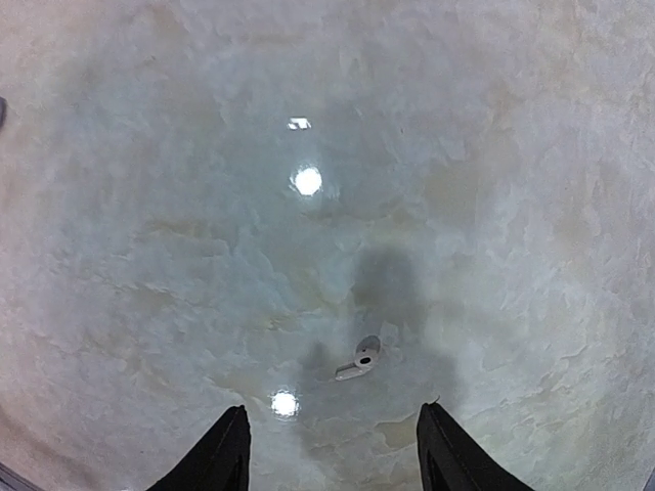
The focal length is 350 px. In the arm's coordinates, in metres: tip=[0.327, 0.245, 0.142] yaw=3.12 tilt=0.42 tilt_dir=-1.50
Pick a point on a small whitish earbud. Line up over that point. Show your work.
Small whitish earbud: at (366, 353)
Going straight down, the gripper lands at: (340, 321)
Error right in the picture ~ 0.017 m
Error up in the picture ~ -0.021 m
Picture right, in the arm's axes = (cos(yaw), sin(yaw)) = (cos(3.12), sin(3.12)) = (-1.000, 0.022)
Picture up, in the arm's axes = (-sin(yaw), cos(yaw)) = (-0.022, -1.000)
Move = error right * picture right + error up * picture up = 0.017 * (-1.000, 0.022) + (-0.021) * (-0.022, -1.000) = (-0.017, 0.021) m
New position = tip + move = (0.327, 0.245) + (-0.017, 0.021) = (0.310, 0.266) m
Distance to move = sqrt((-0.017)**2 + 0.021**2) = 0.027 m
Lined up before the move (within 0.02 m)? 0.027 >= 0.02, so no
